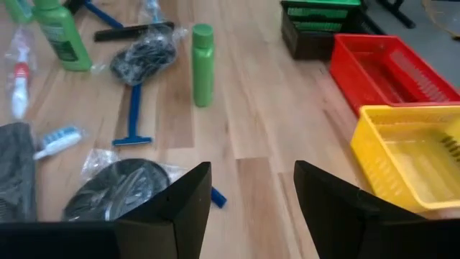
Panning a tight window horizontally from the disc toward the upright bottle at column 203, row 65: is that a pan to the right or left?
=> Right.
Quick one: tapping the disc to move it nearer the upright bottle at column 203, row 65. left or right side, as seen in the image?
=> Left.
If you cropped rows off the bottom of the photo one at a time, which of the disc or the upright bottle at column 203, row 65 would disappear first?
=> The disc.
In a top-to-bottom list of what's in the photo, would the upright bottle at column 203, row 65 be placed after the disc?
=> No.
